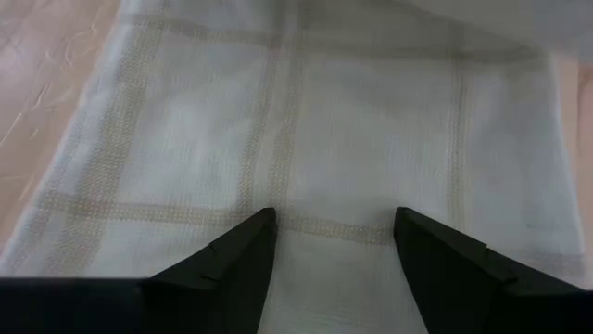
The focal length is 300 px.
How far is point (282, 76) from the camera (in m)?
0.138
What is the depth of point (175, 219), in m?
0.118
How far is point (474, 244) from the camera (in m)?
0.072
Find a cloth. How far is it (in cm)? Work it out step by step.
Location: (332, 110)
Edge pixels: (53, 166), (567, 166)
Apparent size = 567 - 53 = 514 px
Real size ~ 22.2 cm
Distance = focal length * real size / apparent size = 300 * 22.2 / 514 = 13.0 cm
